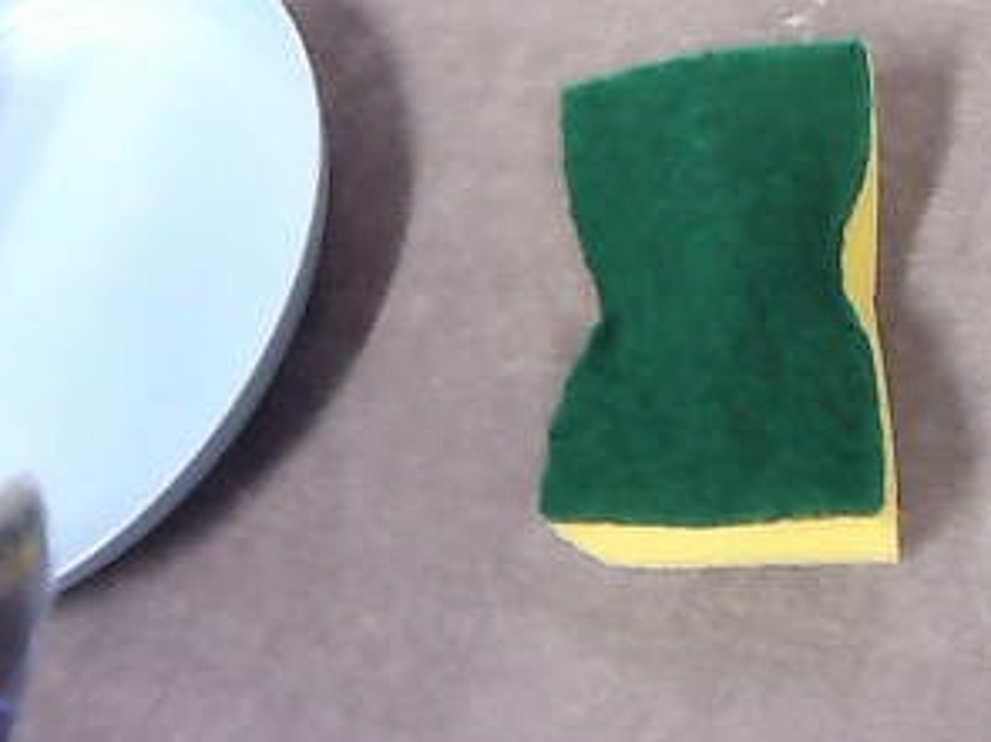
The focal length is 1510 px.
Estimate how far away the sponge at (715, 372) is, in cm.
30.4
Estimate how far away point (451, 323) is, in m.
0.35
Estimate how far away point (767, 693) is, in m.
0.29
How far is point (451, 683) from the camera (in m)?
0.32
